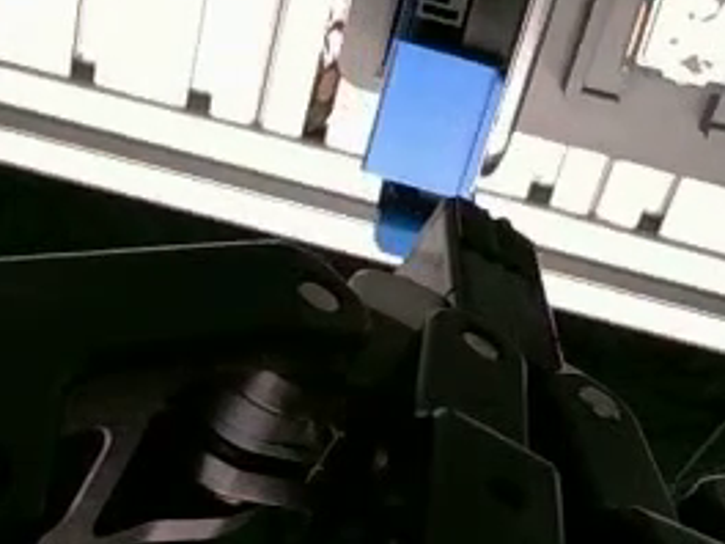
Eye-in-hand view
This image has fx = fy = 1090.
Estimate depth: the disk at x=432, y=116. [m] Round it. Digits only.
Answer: 0.20
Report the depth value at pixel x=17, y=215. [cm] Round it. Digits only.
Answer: 132
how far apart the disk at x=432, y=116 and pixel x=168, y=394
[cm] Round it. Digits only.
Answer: 11
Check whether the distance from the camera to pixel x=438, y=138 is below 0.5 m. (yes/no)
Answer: yes
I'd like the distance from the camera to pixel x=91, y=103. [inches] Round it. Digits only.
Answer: 15
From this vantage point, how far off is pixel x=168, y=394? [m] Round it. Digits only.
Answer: 0.10
